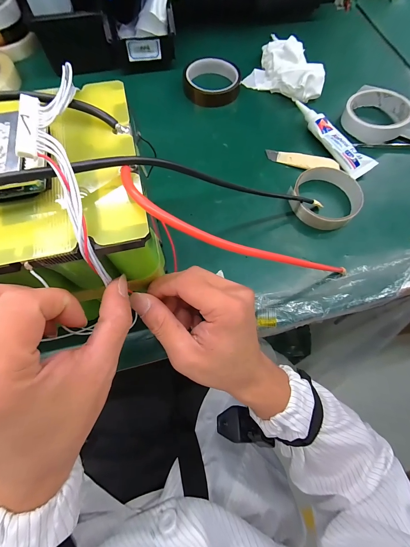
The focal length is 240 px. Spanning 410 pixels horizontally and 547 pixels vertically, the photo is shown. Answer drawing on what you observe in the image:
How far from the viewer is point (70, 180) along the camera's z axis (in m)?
0.128

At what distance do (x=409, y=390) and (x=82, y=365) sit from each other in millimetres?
1300

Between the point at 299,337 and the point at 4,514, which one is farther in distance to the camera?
the point at 299,337

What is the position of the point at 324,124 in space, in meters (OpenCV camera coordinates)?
(0.171, -0.213, 0.347)

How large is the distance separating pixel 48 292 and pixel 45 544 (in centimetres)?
15.5

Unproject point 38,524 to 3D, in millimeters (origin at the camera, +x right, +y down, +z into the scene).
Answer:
(-98, 147, 143)

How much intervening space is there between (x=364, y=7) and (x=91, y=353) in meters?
0.758

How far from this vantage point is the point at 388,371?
3.413ft

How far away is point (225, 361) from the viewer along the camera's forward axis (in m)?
0.175

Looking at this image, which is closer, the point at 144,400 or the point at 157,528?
the point at 157,528

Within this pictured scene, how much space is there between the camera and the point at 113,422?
347mm

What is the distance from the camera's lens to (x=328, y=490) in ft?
0.800

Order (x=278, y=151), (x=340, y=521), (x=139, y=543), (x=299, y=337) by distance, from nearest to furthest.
(x=340, y=521), (x=139, y=543), (x=278, y=151), (x=299, y=337)

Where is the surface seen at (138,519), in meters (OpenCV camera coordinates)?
(-0.073, 0.271, 0.268)

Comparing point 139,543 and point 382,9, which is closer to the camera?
point 139,543

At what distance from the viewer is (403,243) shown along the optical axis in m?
0.294

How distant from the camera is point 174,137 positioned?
0.363m

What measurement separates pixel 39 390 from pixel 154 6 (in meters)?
0.514

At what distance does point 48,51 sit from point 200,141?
0.276 metres

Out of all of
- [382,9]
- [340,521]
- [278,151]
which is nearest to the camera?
[340,521]

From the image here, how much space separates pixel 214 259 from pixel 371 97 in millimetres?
359

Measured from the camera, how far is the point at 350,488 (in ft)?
0.757

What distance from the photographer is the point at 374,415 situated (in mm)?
1138
